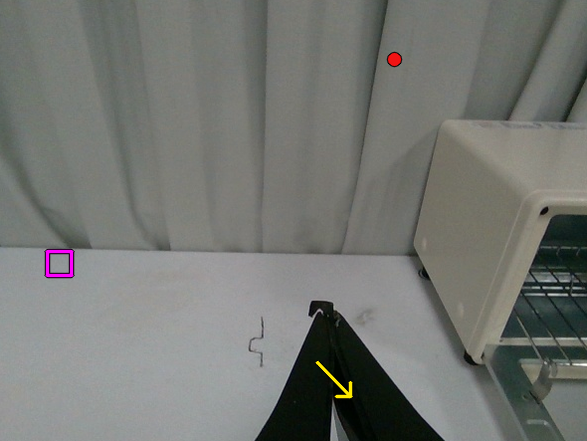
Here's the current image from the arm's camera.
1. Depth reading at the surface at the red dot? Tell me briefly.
Around 0.422 meters.
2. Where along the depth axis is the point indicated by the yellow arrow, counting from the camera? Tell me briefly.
0.071 meters from the camera.
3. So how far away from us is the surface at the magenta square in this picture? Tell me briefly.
Maybe 0.526 meters.
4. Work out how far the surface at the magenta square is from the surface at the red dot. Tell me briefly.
~0.491 meters
